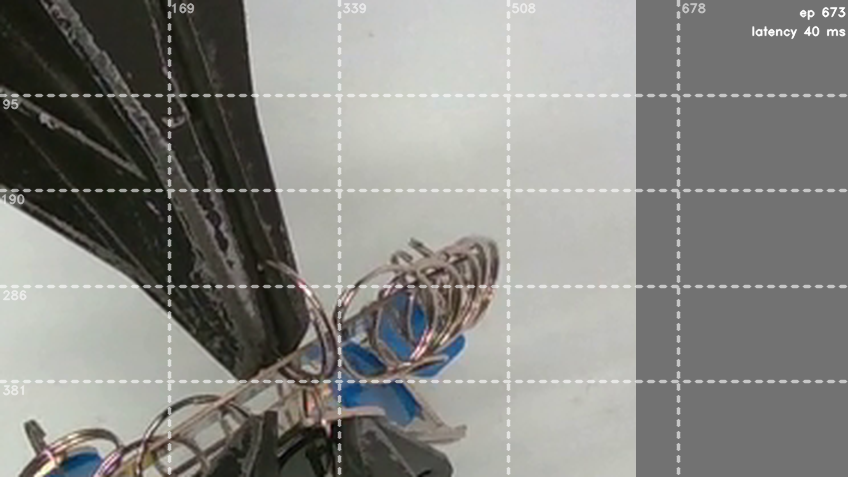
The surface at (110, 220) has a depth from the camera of 6.3 inches.
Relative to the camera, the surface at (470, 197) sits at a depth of 15.9 inches.
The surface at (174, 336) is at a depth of 14.1 inches.
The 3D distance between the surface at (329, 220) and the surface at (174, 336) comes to 3.3 inches.
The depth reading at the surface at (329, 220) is 15.4 inches.
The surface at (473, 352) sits 14.7 inches from the camera.
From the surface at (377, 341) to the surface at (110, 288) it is 8.3 inches.
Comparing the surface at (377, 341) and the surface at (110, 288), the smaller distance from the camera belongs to the surface at (377, 341).
